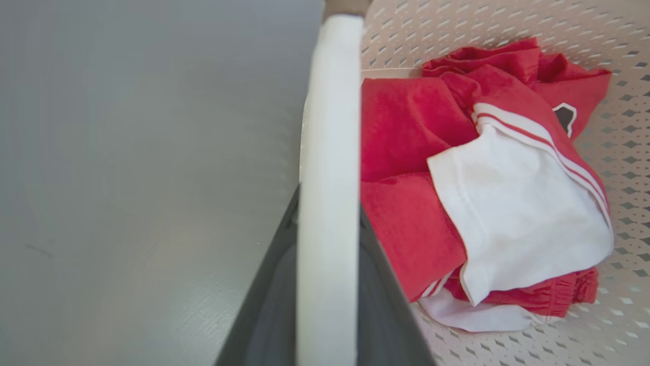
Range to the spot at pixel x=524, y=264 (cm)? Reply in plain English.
Maybe 18 cm.

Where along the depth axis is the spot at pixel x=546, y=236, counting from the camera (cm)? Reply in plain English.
Maybe 17 cm.

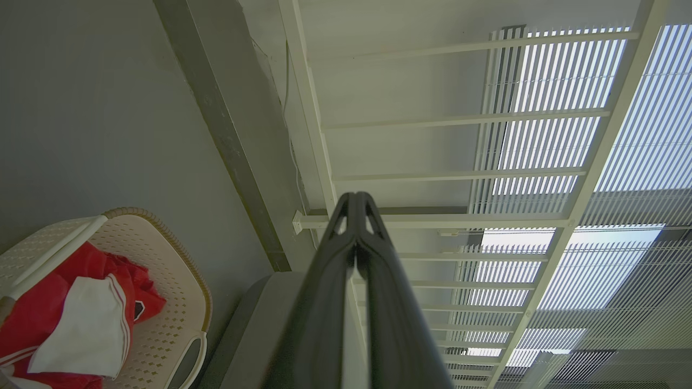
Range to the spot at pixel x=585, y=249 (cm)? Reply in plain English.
Maybe 113 cm.

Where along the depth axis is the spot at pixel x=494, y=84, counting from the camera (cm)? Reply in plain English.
Maybe 79 cm.

